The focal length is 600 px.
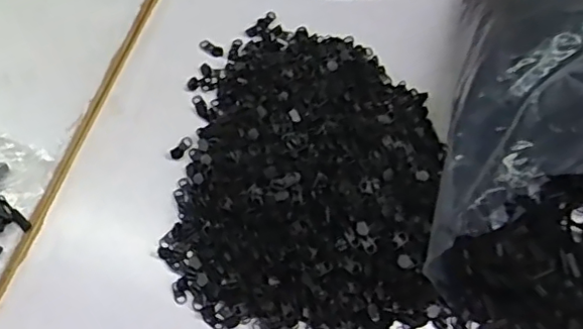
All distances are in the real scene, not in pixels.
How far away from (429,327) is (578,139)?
197mm

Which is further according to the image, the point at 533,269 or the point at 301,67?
the point at 301,67

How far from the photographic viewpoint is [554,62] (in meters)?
0.58

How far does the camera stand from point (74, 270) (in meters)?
0.53

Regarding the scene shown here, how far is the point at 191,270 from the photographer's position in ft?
1.75

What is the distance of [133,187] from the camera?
57.1 cm

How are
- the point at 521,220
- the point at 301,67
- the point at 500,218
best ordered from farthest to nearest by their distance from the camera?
1. the point at 301,67
2. the point at 521,220
3. the point at 500,218

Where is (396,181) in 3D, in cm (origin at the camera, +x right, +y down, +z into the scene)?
(9.5, 1.7, 57.5)

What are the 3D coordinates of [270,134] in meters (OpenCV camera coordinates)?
(-0.021, -0.027, 0.571)

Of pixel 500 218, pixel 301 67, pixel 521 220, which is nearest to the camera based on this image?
pixel 500 218

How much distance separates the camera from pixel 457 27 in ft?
2.22

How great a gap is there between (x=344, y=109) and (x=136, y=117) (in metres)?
0.21

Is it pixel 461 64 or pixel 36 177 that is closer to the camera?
pixel 36 177

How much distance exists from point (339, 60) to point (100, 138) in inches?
10.45

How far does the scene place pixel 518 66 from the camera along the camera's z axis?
1.921 feet

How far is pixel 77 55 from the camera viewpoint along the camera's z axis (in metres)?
0.63

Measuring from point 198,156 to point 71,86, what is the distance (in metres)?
0.16

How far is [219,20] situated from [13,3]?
0.23 metres

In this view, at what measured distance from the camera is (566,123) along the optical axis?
19.57 inches

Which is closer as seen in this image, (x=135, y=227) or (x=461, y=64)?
(x=135, y=227)

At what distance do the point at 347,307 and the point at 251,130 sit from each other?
18.8 centimetres

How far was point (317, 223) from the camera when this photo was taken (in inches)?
20.89

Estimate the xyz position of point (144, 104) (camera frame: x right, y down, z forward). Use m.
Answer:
(-0.153, -0.061, 0.616)
